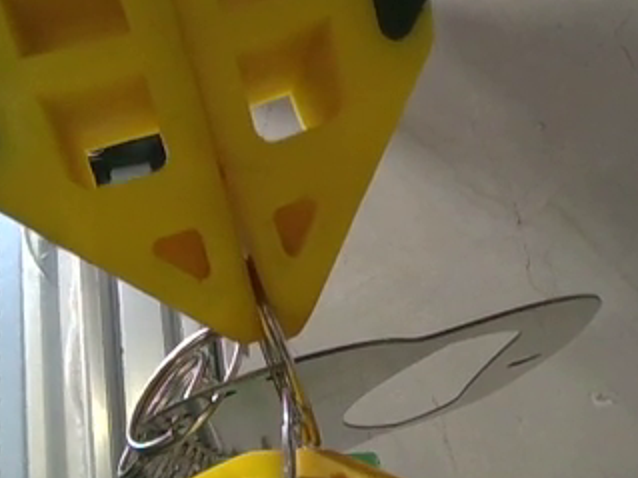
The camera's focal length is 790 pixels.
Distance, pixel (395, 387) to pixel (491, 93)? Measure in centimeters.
16 cm
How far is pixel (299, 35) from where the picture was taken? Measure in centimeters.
8 cm
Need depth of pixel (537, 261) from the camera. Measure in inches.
15 in
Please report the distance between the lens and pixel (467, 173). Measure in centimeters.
39 cm
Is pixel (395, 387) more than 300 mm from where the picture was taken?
Yes
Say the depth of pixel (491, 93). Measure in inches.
16 in
